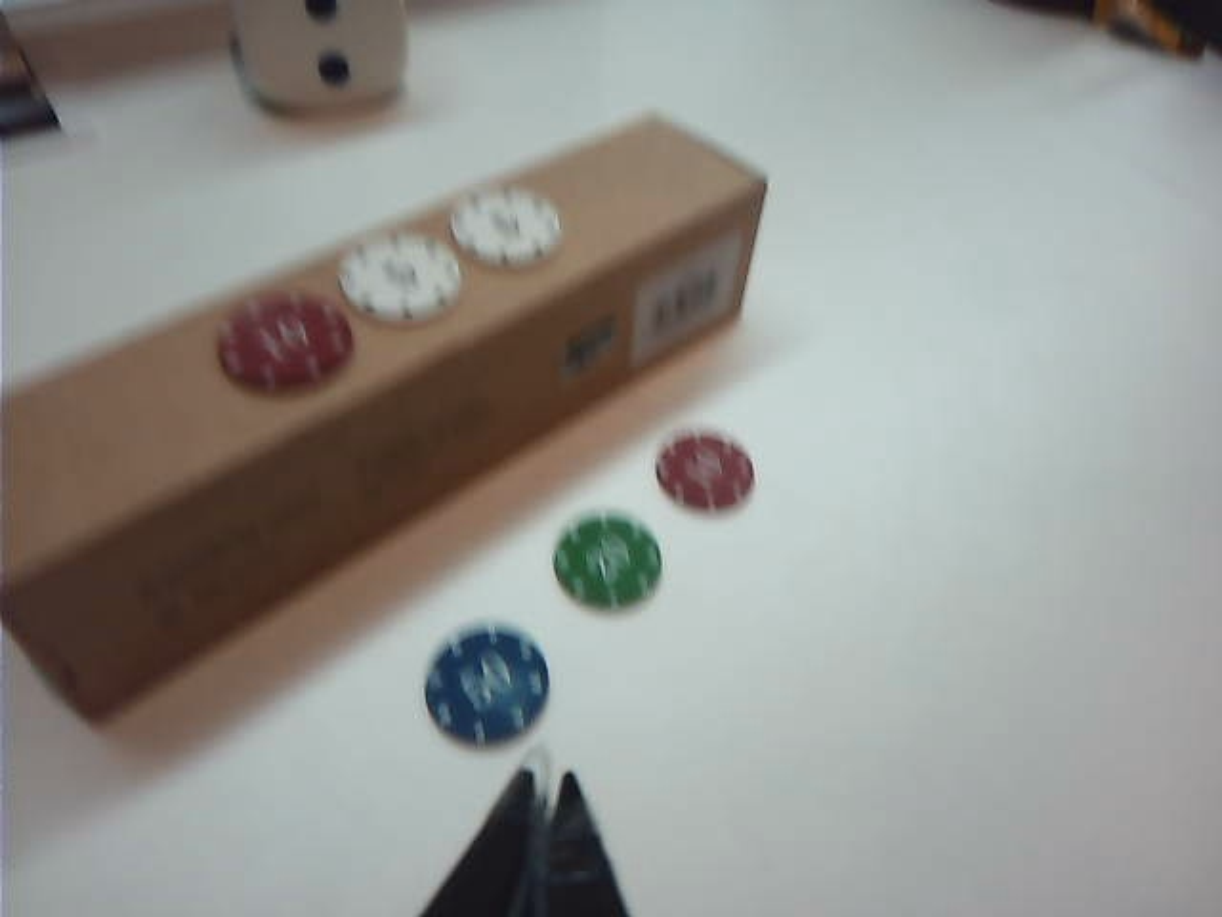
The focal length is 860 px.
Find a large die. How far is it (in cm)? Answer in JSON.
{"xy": [308, 52], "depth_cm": 44.1}
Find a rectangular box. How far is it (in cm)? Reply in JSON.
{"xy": [176, 497], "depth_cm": 23.1}
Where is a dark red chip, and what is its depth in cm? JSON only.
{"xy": [281, 339], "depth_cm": 26.6}
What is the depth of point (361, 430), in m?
0.27
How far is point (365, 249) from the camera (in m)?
0.30
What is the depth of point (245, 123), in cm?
45.9
